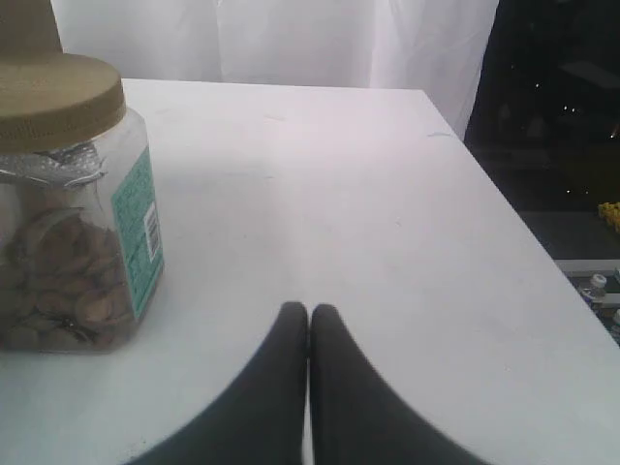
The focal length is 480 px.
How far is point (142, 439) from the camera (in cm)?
26.1
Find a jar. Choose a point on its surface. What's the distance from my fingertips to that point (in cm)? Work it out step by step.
Where the fingertips would meet: at (306, 338), depth ≈ 12.0 cm
Jar: at (68, 194), depth ≈ 24.3 cm
Forward = object depth - fingertip depth = 24.3 - 12.0 = 12.3 cm
Right of the fingertips ≈ -12.1 cm
Down from the fingertips ≈ -4.1 cm
Distance = √(forward² + right² + down²) = √(12.3² + (-12.1)² + (-4.1)²) = 17.7 cm
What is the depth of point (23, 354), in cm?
30.2
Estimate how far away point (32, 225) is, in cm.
24.2
